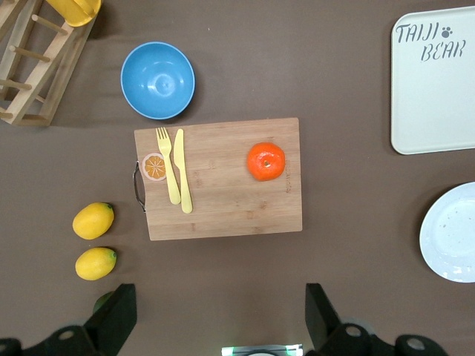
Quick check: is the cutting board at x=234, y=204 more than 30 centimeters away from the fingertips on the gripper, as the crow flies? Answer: yes
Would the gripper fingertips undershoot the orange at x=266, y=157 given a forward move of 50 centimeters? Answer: no
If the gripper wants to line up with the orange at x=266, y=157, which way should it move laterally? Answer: right
